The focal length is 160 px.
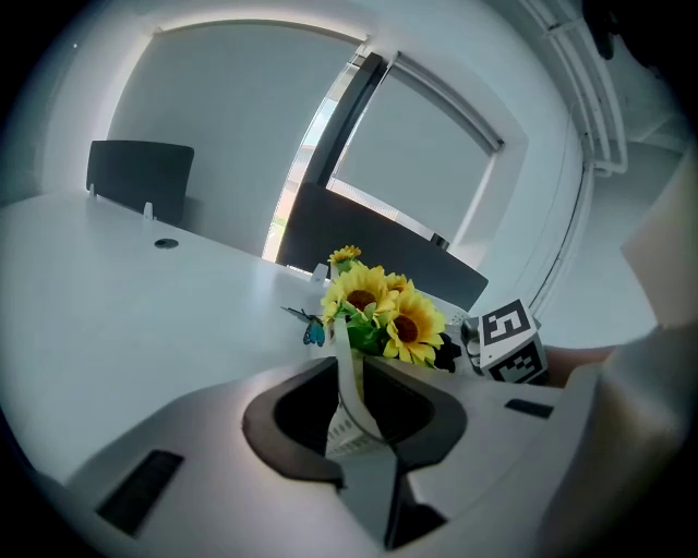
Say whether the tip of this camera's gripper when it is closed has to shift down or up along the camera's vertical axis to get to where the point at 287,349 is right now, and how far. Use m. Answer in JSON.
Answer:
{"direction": "down", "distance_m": 0.059}

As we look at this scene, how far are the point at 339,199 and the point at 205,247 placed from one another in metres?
0.388

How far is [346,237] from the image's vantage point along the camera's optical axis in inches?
17.12

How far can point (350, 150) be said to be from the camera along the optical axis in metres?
0.543

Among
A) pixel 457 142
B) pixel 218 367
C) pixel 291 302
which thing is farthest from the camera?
pixel 457 142

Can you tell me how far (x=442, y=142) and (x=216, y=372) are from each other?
1020 millimetres

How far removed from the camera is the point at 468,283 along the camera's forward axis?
1.839ft

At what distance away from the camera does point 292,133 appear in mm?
446

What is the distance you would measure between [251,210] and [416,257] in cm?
60.0

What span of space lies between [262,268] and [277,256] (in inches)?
2.20

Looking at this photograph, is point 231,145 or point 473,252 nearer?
point 231,145

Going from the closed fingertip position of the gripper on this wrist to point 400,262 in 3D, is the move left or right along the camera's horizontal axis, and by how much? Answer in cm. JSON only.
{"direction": "right", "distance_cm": 15.0}

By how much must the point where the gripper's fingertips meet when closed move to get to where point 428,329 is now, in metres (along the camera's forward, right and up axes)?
(0.052, 0.077, -0.001)

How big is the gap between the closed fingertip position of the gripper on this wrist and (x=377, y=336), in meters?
0.035

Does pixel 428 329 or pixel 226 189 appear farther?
pixel 226 189

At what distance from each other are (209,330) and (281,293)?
178 mm

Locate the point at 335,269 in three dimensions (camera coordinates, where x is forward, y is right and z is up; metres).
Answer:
(0.222, -0.018, 0.012)

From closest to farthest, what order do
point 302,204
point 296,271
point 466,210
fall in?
1. point 302,204
2. point 296,271
3. point 466,210

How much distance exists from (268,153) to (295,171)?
13.7 cm

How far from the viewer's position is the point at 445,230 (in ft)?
2.466

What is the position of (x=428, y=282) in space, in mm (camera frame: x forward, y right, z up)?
(533, 272, -14)

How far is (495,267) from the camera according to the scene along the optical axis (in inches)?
26.25

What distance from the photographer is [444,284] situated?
1.789 feet

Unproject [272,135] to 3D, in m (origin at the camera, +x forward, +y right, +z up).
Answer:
(0.435, -0.266, 0.499)

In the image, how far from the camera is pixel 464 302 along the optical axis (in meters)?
0.603

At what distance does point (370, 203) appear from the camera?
0.703 m

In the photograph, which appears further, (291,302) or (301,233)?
(301,233)
